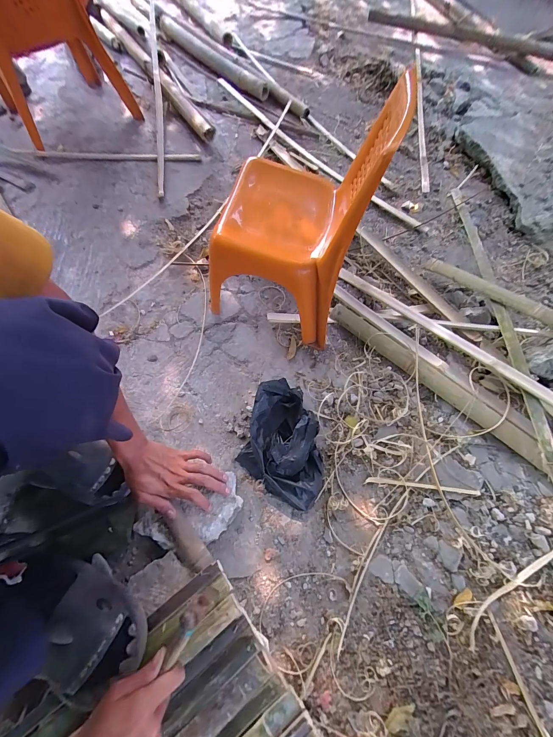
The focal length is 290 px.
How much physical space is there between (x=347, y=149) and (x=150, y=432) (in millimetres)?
1096

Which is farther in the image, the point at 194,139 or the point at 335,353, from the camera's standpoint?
the point at 194,139

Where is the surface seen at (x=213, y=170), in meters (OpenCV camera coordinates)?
(-0.211, -0.658, 0.977)

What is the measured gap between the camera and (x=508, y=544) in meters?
0.55

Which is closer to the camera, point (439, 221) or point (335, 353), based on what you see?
point (335, 353)

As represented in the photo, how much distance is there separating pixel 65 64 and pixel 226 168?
3.484 ft

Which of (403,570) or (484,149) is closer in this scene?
(403,570)

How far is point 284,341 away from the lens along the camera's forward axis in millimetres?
742

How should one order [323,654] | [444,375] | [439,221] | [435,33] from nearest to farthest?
[323,654] → [444,375] → [439,221] → [435,33]

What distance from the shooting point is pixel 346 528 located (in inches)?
22.78

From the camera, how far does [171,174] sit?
0.96 metres

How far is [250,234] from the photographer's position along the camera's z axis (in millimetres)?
578

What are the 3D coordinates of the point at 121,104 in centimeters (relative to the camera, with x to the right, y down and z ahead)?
(-60.6, -103.2, 114.8)

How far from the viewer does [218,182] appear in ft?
3.14

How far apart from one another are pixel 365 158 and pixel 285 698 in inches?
33.63

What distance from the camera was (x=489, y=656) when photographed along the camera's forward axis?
1.586ft

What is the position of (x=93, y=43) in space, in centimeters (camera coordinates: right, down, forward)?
(-64.5, -114.7, 103.5)

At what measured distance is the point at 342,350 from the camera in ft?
2.38

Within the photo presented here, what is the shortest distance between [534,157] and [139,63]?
1.64 m

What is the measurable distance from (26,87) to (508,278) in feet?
6.01

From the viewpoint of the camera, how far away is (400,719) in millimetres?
466

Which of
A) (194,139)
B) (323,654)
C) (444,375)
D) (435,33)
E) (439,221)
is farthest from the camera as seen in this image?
(435,33)

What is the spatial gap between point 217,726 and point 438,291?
0.93m
